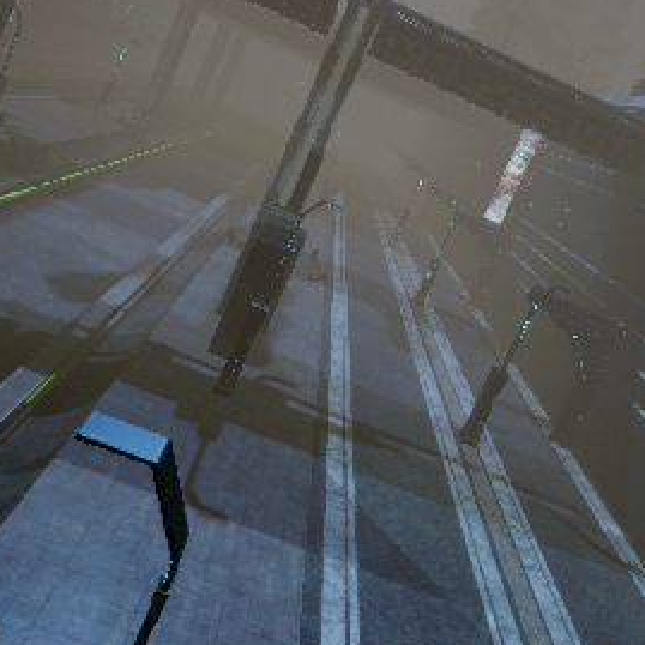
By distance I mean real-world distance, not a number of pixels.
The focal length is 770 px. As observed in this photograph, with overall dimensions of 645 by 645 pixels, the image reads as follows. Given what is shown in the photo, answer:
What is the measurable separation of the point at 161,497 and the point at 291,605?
31.2 ft

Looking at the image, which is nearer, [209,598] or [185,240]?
[209,598]

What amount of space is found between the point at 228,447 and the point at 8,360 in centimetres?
626

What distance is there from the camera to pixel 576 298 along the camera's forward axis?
3145 centimetres

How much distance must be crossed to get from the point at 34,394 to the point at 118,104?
49.0 metres

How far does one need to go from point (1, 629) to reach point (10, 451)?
5870mm

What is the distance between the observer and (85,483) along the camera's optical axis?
14861mm

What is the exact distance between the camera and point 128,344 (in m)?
22.8

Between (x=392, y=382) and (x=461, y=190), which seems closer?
(x=392, y=382)

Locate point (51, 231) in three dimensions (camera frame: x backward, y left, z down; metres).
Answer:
(-30.36, 10.21, -3.73)

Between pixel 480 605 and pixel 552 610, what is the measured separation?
2051 mm

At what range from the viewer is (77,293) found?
25773 mm

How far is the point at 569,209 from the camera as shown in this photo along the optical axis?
36562mm

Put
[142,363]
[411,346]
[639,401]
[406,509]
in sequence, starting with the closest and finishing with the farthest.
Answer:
[406,509]
[142,363]
[639,401]
[411,346]

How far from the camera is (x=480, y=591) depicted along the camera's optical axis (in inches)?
660

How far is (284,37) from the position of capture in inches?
2408

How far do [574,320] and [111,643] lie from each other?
62.6ft

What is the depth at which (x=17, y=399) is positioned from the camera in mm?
17238

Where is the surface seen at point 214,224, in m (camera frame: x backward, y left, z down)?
(-42.21, 5.69, -5.63)

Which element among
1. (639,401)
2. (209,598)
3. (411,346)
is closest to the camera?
(209,598)

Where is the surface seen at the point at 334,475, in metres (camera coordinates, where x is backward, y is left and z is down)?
(-18.86, -0.39, 3.46)

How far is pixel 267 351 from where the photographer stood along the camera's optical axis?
80.8 ft
